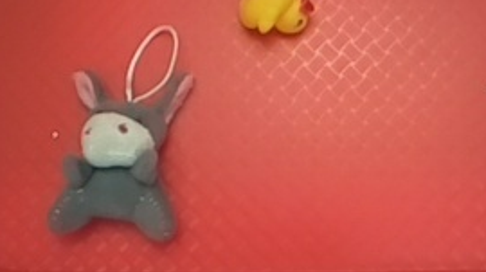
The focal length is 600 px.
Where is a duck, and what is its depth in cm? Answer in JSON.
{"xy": [272, 2], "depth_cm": 27.7}
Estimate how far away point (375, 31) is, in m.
0.295
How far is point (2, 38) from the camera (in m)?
0.292
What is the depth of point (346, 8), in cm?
29.6
